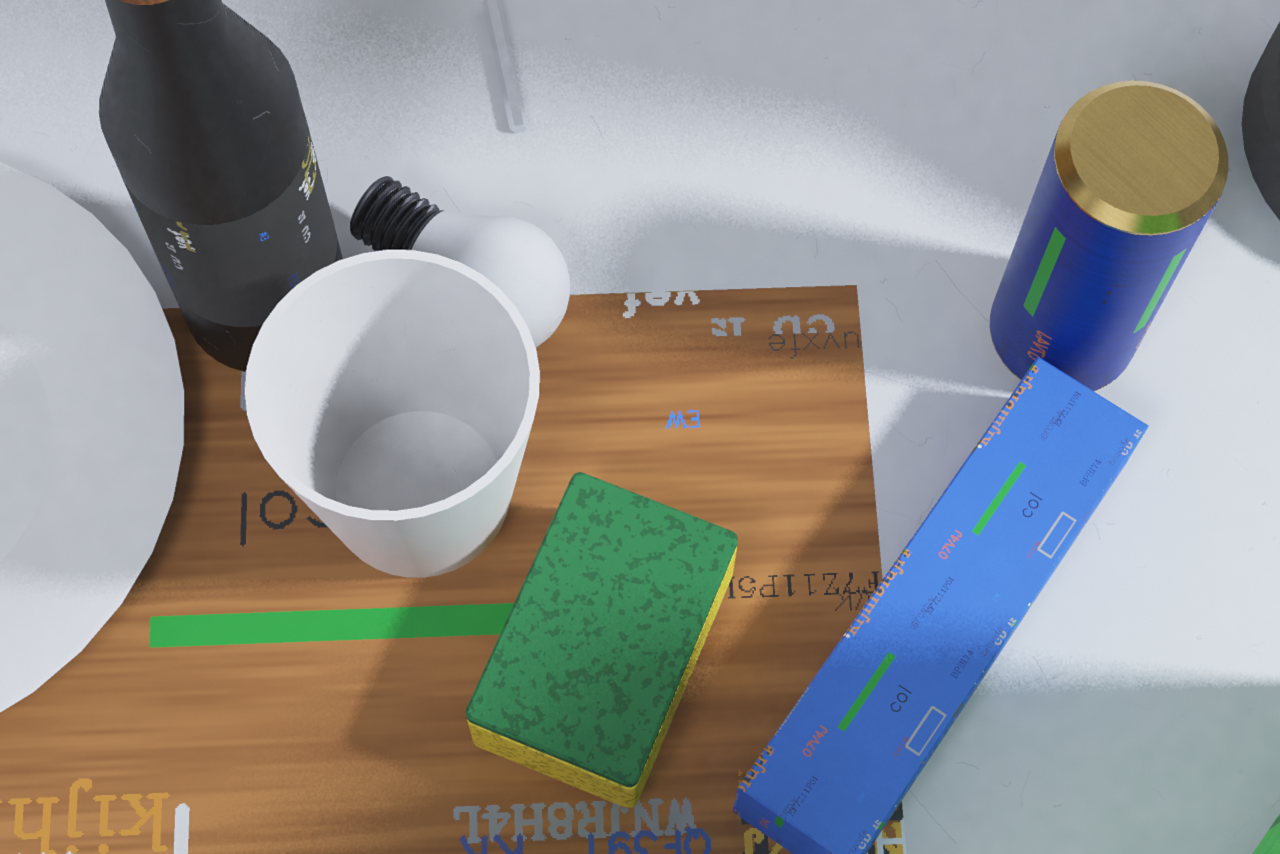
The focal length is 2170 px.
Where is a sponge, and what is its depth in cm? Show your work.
Pixel: (602, 639)
Opposite edges: (544, 773), (657, 502)
Size in the image = √((657 - 544)² + (773 - 502)²) = 294 px
Real size ≈ 9.6 cm
Distance from the camera = focal length · real size / size in the image = 2170 · 9.6 / 294 = 70.9 cm
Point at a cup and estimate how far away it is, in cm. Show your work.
Pixel: (397, 405)
Opposite edges: (297, 286), (508, 506)
Size in the image = √((508 - 297)² + (506 - 286)²) = 305 px
Real size ≈ 9.8 cm
Distance from the camera = focal length · real size / size in the image = 2170 · 9.8 / 305 = 69.7 cm
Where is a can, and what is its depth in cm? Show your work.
Pixel: (1107, 230)
Opposite edges: (1028, 208), (1182, 266)
Size in the image = √((1182 - 1028)² + (266 - 208)²) = 165 px
Real size ≈ 5.2 cm
Distance from the camera = focal length · real size / size in the image = 2170 · 5.2 / 165 = 68.4 cm
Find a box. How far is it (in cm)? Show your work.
Pixel: (939, 618)
Opposite edges: (882, 580), (996, 656)
Size in the image = √((996 - 882)² + (656 - 580)²) = 137 px
Real size ≈ 4.4 cm
Distance from the camera = focal length · real size / size in the image = 2170 · 4.4 / 137 = 69.7 cm
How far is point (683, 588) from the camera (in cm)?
70.5
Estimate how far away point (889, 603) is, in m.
0.704
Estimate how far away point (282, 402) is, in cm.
69.4
